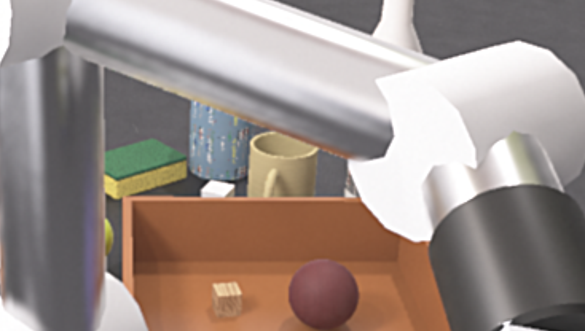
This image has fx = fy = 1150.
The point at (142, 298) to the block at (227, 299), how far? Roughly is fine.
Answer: 9 cm
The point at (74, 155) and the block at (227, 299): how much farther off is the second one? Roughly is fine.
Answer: 47 cm
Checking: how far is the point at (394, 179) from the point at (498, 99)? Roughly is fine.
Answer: 6 cm
